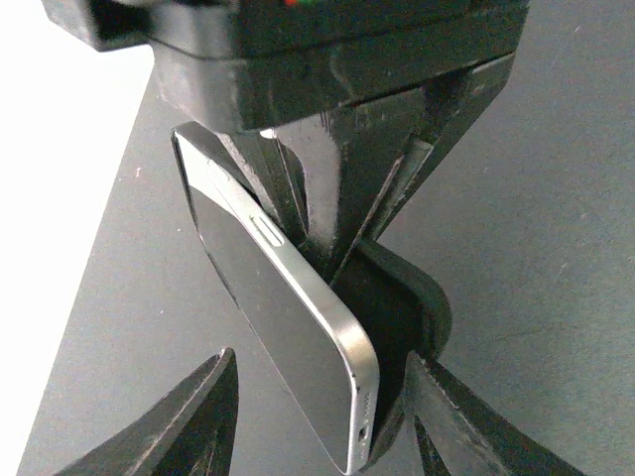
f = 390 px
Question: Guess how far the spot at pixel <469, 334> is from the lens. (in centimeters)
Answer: About 19.5 centimetres

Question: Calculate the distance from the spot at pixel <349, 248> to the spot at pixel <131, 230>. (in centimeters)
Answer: About 45.4 centimetres

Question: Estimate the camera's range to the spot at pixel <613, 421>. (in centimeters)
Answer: About 15.2 centimetres

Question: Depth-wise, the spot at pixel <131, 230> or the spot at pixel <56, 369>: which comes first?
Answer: The spot at pixel <131, 230>

